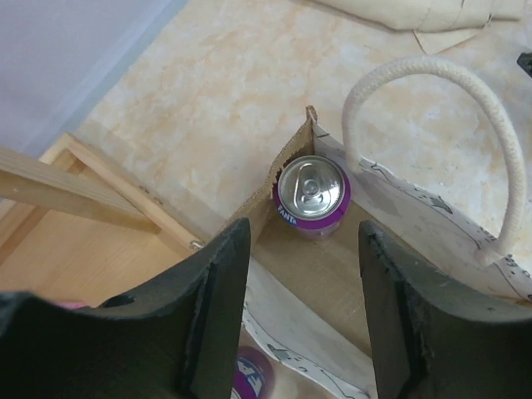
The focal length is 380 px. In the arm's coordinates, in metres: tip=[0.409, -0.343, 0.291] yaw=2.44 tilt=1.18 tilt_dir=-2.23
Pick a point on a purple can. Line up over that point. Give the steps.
Purple can: at (253, 384)
Spot straight below the gripper: (335, 275)
Offset right in the picture ≈ -0.063 m
Offset up in the picture ≈ -0.090 m
Picture right, in the arm's axes = (cos(yaw), sin(yaw)) = (cos(2.44), sin(2.44)) = (-0.764, 0.645)
Picture up, in the arm's axes = (-sin(yaw), cos(yaw)) = (-0.645, -0.764)
Move = offset right × picture right + offset up × picture up = -0.063 × (-0.764, 0.645) + (-0.090) × (-0.645, -0.764) = (0.106, 0.028) m
New position = tip + move = (0.409, -0.343) + (0.106, 0.028) = (0.515, -0.315) m
Length of the move = √(0.106² + 0.028²) = 0.110 m
Lined up already (within 0.02 m)? 0.110 ≥ 0.02, so no
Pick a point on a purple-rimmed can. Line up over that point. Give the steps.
Purple-rimmed can: at (311, 189)
Spot straight below the gripper: (335, 275)
Offset right in the picture ≈ -0.012 m
Offset up in the picture ≈ 0.059 m
Picture right, in the arm's axes = (cos(yaw), sin(yaw)) = (cos(2.44), sin(2.44)) = (-0.764, 0.645)
Picture up, in the arm's axes = (-sin(yaw), cos(yaw)) = (-0.645, -0.764)
Move = offset right × picture right + offset up × picture up = -0.012 × (-0.764, 0.645) + 0.059 × (-0.645, -0.764) = (-0.029, -0.053) m
New position = tip + move = (0.409, -0.343) + (-0.029, -0.053) = (0.380, -0.396) m
Length of the move = √((-0.029)² + (-0.053)²) = 0.060 m
Lined up already (within 0.02 m)? 0.060 ≥ 0.02, so no
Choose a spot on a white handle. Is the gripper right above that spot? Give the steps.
White handle: at (416, 65)
Spot straight below the gripper: (335, 275)
Offset right in the picture ≈ 0.055 m
Offset up in the picture ≈ 0.090 m
Picture right, in the arm's axes = (cos(yaw), sin(yaw)) = (cos(2.44), sin(2.44)) = (-0.764, 0.645)
Picture up, in the arm's axes = (-sin(yaw), cos(yaw)) = (-0.645, -0.764)
Move = offset right × picture right + offset up × picture up = 0.055 × (-0.764, 0.645) + 0.090 × (-0.645, -0.764) = (-0.100, -0.033) m
New position = tip + move = (0.409, -0.343) + (-0.100, -0.033) = (0.309, -0.376) m
Length of the move = √((-0.100)² + (-0.033)²) = 0.105 m
Lined up (within 0.02 m)? 0.105 ≥ 0.02, so no
